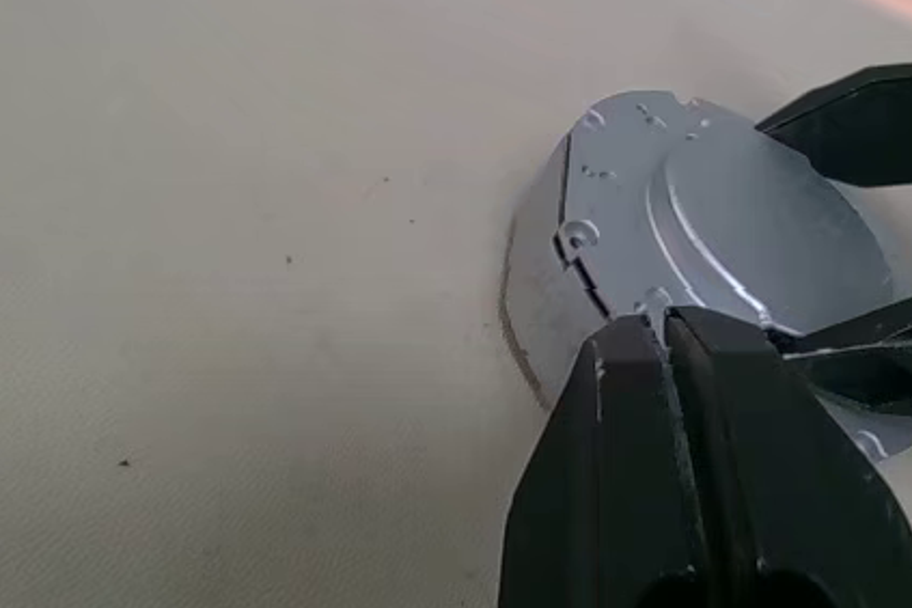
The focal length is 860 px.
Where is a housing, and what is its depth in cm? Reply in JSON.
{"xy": [706, 205], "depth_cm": 16.0}
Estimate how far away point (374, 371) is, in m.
0.151
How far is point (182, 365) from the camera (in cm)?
13.5
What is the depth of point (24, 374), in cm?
12.3
